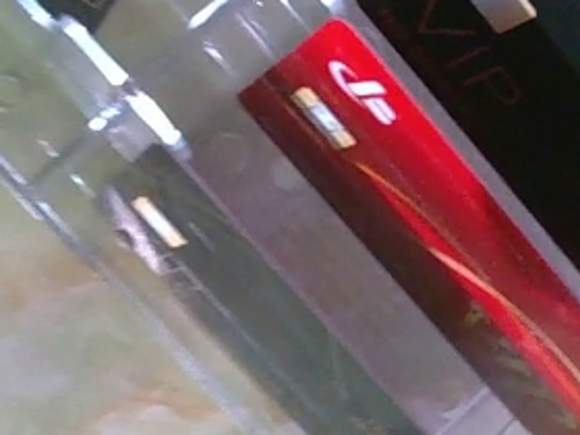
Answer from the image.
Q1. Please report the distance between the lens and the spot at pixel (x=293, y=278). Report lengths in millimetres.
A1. Close to 172 millimetres.

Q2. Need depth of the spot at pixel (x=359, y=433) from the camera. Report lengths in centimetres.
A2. I'd say 17.8 centimetres.

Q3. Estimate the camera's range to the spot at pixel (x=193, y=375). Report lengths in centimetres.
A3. The spot at pixel (x=193, y=375) sits about 17.2 centimetres away.

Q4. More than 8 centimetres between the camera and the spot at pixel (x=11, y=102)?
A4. yes

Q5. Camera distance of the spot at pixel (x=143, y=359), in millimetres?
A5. Roughly 170 millimetres from the viewpoint.

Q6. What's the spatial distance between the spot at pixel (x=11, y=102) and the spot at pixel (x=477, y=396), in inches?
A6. Around 4.6 inches, point to point.

